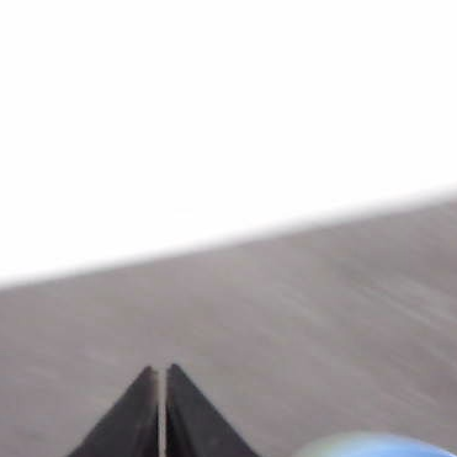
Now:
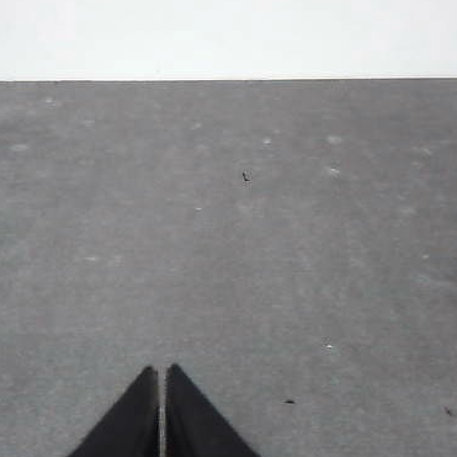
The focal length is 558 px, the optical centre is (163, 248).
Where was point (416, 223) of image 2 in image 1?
hidden
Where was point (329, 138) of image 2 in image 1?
[83, 355]
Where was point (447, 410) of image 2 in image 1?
out of view
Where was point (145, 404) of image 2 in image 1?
on the gripper
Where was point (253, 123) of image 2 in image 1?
[14, 348]
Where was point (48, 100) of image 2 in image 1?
out of view
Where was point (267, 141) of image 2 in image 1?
[28, 372]
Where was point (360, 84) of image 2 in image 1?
[105, 270]
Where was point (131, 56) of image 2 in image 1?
out of view
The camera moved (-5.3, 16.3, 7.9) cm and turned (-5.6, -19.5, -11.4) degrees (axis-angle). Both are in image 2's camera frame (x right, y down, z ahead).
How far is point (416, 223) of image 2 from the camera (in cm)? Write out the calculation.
Match in image 1: hidden, so can't triangulate
Depth by eye ≈ 40.3 cm
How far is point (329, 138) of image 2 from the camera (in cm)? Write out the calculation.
Match in image 1: (83, 355)
Lens distortion: small
Without the rotation = (83, 355) rotated by (5.6, 19.5, 11.4) degrees = (259, 301)
Disparity in y = 301 - 138 = 163 px
Pixels from centre = 301 - 248 = 53 px
Depth = (focal length · move down - pixels from centre · move ahead) / disparity = (558 · 16.3 - 53 · 7.9) / 163 = (9095.4 - 418.7) / 163 = 8676.7 / 163 = 53.2 cm
